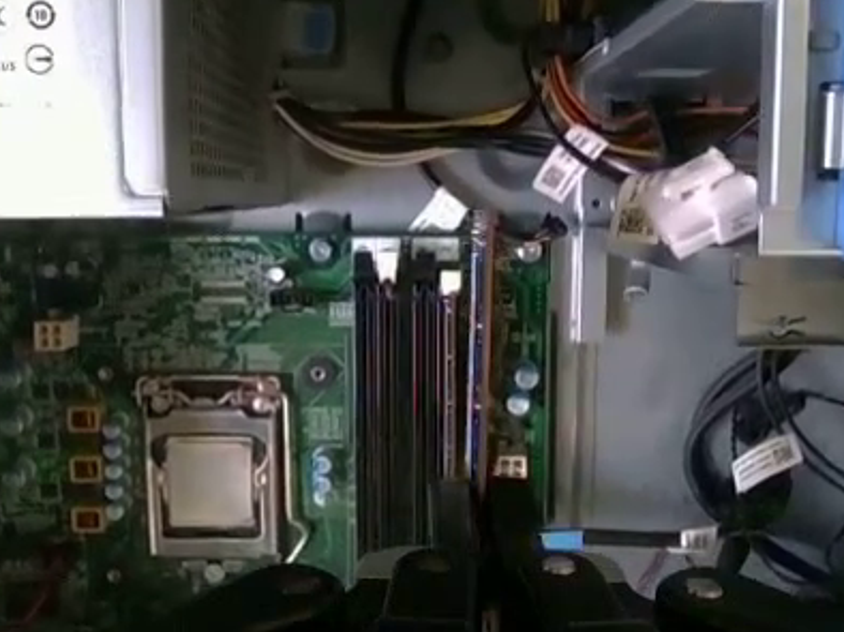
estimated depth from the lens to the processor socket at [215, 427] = 30 cm
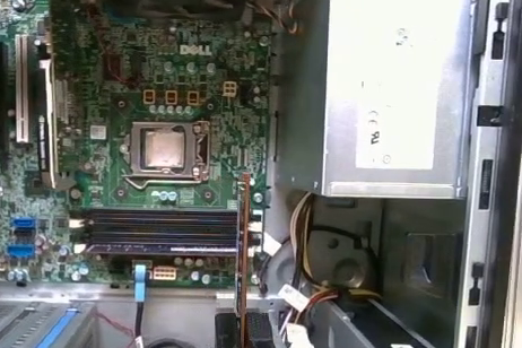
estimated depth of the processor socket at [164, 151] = 38 cm
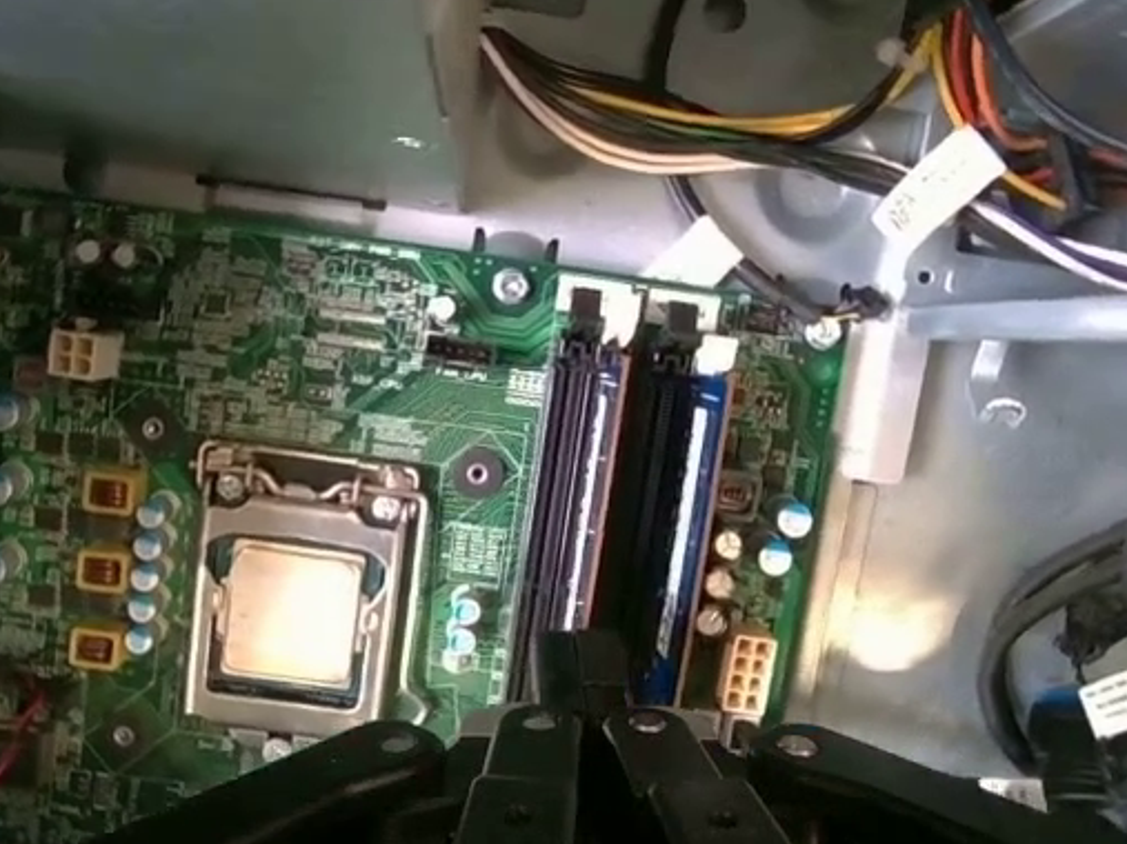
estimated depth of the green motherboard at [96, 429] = 20 cm
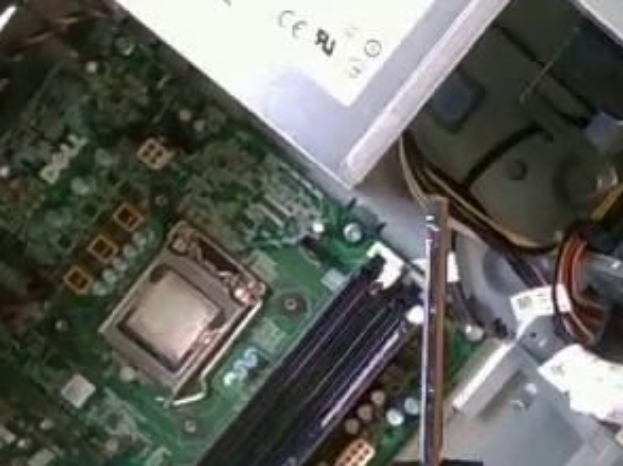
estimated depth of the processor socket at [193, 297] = 38 cm
